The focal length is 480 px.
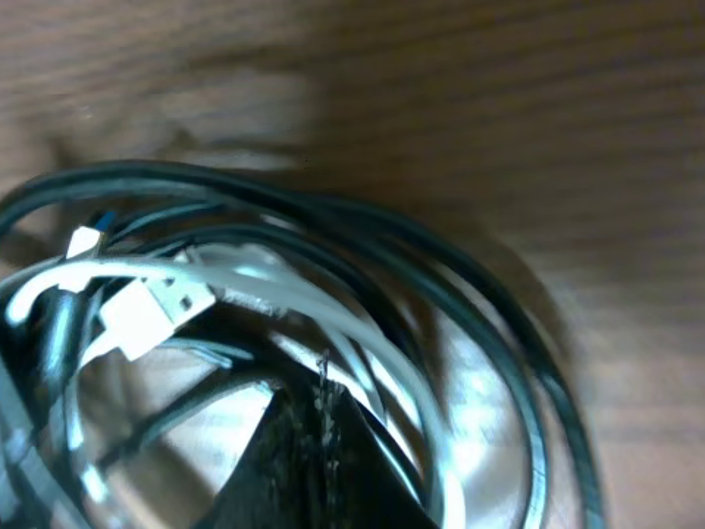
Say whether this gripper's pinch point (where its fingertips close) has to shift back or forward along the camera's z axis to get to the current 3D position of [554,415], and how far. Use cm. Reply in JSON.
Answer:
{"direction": "forward", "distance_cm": 1.9}

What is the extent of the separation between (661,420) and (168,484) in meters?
0.123

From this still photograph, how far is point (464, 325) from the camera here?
104mm

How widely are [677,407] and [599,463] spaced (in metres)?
0.021

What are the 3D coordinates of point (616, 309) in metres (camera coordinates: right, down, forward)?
(0.055, 0.009, 0.105)

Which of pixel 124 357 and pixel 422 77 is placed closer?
pixel 422 77

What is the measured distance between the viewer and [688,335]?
106 mm

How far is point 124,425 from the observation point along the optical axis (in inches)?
4.81

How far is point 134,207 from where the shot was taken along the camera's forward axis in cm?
10.3

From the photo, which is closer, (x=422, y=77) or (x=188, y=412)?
(x=422, y=77)

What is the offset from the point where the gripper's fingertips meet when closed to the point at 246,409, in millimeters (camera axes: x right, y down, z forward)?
(-17, 2, 23)

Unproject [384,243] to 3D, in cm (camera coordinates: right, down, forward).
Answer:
(0.6, -0.4, 10.1)

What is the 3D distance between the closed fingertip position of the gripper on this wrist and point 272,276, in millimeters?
34

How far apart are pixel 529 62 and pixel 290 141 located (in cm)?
4.8

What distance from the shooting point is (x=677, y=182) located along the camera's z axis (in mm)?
97

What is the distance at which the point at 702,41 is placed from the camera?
90mm

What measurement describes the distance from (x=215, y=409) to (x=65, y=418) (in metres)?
0.038

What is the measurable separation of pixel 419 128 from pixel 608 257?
0.153 feet

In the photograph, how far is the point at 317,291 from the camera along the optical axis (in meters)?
0.103

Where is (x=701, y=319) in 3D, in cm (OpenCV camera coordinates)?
(7.1, 1.1, 10.4)

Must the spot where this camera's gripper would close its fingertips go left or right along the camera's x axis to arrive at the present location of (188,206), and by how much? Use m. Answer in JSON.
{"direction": "left", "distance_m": 0.026}

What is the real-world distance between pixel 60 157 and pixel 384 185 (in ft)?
0.246

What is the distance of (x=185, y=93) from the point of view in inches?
3.86

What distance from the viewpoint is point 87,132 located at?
10.2 cm
